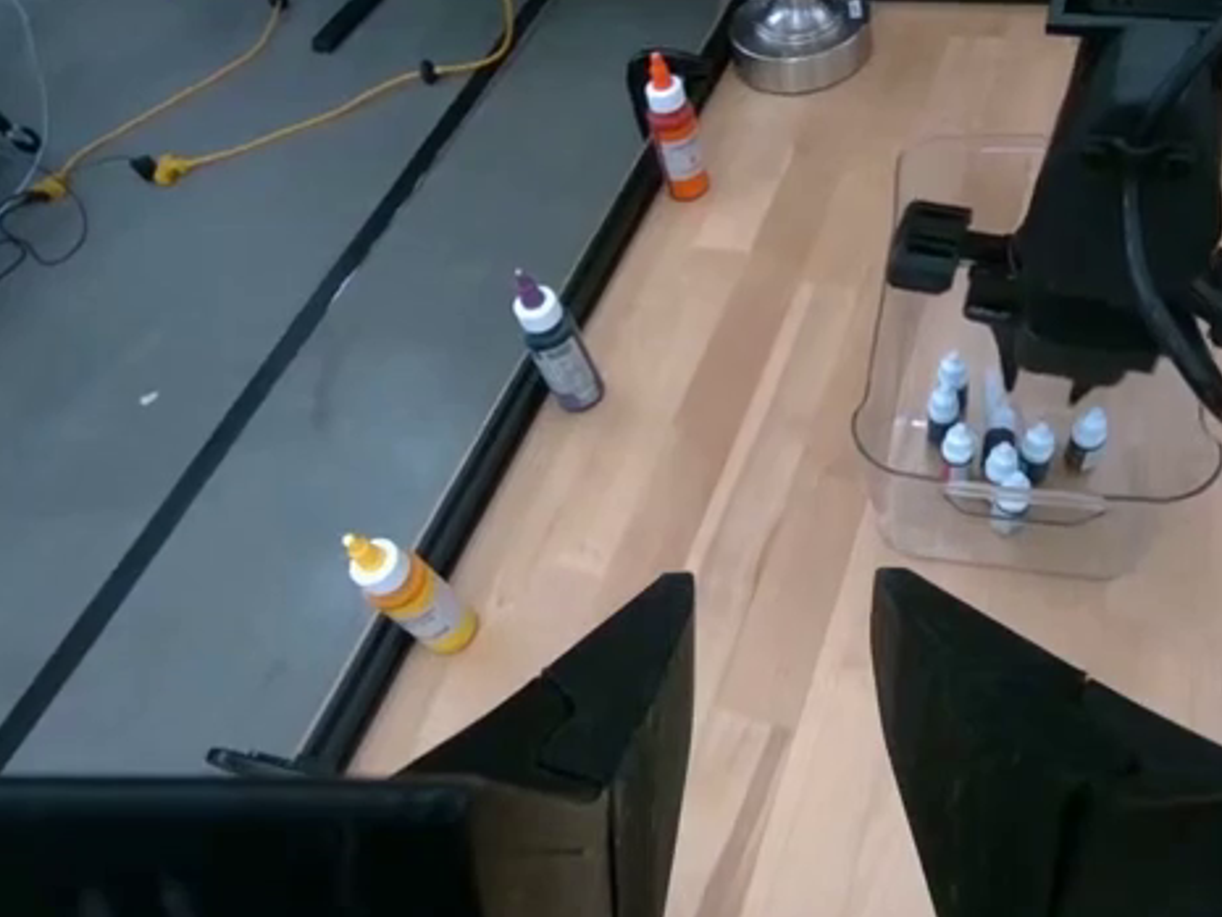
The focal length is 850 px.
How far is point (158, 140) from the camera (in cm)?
271.6
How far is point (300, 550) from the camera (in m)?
1.69
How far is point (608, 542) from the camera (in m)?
0.54
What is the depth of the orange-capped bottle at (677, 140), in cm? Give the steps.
Real size ≈ 11.4 cm
Opposite edges: (655, 53), (692, 198)
Size in the image = sqrt((692 - 655)^2 + (198 - 53)^2) = 150 px
Depth = focal length * real size / size in the image = 850 * 11.4 / 150 = 64.6 cm
